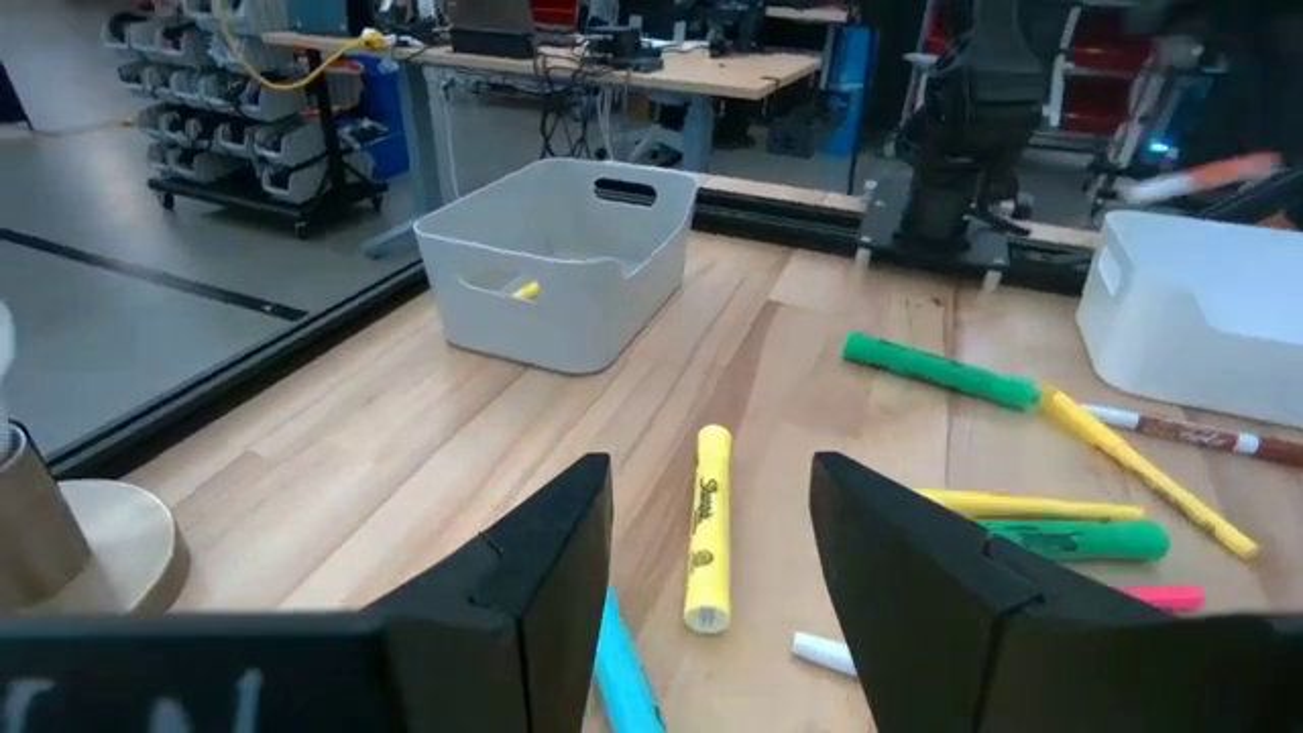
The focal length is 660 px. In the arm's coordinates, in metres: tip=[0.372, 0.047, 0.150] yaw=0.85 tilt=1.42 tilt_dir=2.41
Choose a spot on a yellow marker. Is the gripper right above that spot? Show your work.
Yellow marker: at (707, 532)
Where the gripper would land: below the image
Gap right in the image: about 0.019 m
Gap up in the image: about 0.136 m
Image right, in the arm's axes = (cos(yaw), sin(yaw)) = (cos(0.85), sin(0.85)) = (0.660, 0.751)
Image up, in the arm's axes = (-sin(yaw), cos(yaw)) = (-0.751, 0.660)
Move = gap right * image right + gap up * image up = 0.019 * (0.660, 0.751) + 0.136 * (-0.751, 0.660) = (-0.090, 0.104) m
Goal = tip + move = (0.372, 0.047) + (-0.090, 0.104) = (0.282, 0.151) m
Length of the move = sqrt((-0.090)^2 + 0.104^2) = 0.138 m
Lined up (within 0.02 m)? 0.138 >= 0.02, so no
